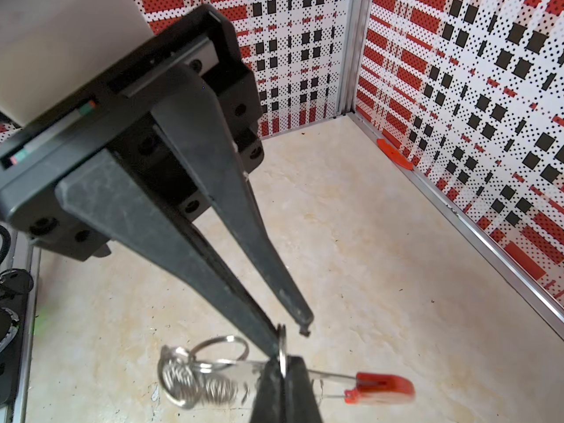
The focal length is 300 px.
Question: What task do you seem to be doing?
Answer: Reaching for or handling a whisk-like utensil

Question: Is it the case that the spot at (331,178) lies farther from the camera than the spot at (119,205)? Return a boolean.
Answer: True

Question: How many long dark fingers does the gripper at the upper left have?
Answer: It has two long dark fingers.

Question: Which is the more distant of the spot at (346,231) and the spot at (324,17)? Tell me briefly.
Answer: I'd go with the spot at (324,17).

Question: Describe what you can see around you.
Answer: A dark gripper with two long fingers reaches in from the upper left over a pale, marble-patterned surface. Below its fingertips is a wire whisk-like object with a red-orange end. Perforated panels patterned in red, white and black stand behind, with metal rails along their base.

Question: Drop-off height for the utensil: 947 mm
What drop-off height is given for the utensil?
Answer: 947 mm

